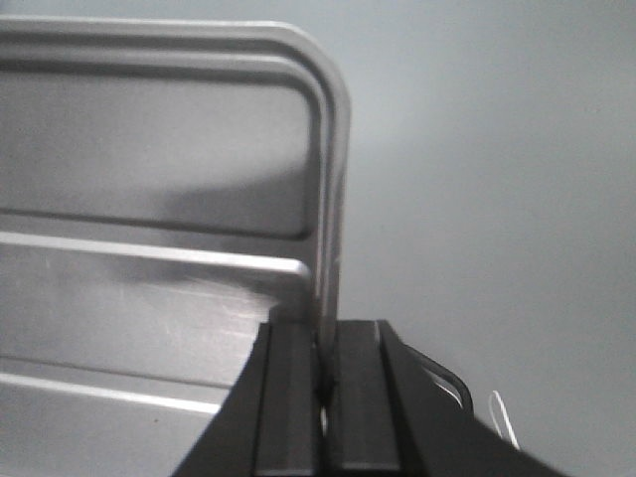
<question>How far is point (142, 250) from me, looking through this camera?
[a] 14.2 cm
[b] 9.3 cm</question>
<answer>[a]</answer>
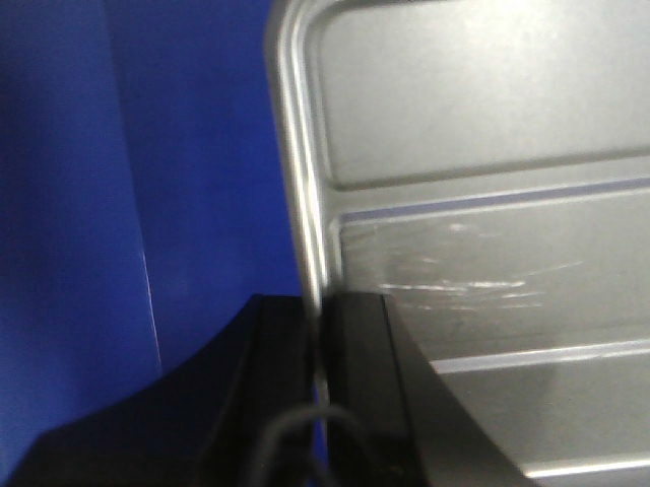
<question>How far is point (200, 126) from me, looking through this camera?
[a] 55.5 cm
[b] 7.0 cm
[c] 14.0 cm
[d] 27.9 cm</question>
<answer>[d]</answer>
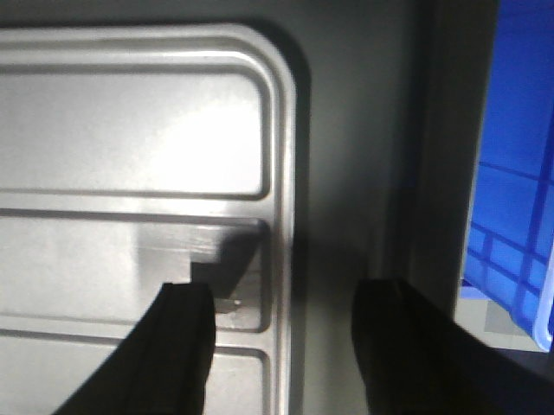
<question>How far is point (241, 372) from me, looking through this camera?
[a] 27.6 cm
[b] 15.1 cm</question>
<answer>[b]</answer>
